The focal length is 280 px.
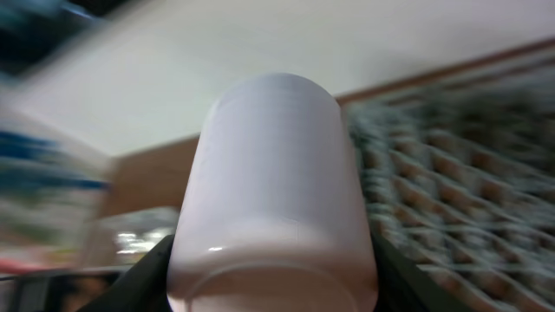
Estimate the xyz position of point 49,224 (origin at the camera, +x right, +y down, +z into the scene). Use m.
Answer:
(-0.724, 0.223, 0.896)

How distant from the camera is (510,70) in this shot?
0.422 meters

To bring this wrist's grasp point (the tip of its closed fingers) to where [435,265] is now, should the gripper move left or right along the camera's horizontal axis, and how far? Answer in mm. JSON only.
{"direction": "right", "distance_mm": 235}

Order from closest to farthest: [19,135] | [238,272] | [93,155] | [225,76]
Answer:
[238,272]
[225,76]
[19,135]
[93,155]

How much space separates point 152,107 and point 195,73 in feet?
0.711

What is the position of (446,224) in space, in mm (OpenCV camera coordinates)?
(260, 107, 424)

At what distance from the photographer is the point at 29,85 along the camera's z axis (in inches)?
30.47

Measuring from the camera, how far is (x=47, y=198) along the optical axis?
2.943ft

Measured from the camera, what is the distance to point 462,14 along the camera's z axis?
467 millimetres

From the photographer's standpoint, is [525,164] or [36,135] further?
[36,135]

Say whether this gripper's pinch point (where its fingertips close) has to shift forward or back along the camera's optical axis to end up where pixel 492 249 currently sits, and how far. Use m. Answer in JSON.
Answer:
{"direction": "forward", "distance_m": 0.288}

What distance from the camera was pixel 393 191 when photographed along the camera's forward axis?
0.491 metres

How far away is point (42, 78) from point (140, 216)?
451 millimetres

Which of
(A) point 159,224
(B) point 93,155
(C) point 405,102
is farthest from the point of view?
(B) point 93,155

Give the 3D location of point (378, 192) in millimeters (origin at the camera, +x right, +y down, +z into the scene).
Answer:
(185, 68, 503)

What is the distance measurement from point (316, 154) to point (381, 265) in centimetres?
3.9

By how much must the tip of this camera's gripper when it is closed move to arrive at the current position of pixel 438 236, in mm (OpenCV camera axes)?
(247, 88, 328)

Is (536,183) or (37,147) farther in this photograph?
(37,147)

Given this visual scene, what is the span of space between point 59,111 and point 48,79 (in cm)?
15.4

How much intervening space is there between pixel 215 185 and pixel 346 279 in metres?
0.043

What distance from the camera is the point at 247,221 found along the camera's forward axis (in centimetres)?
6.9

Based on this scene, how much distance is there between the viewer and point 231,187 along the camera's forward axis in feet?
0.258

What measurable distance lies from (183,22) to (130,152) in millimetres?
662

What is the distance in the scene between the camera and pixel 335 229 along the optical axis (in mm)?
72

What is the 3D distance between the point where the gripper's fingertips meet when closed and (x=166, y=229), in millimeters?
727

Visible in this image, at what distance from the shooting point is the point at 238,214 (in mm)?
71
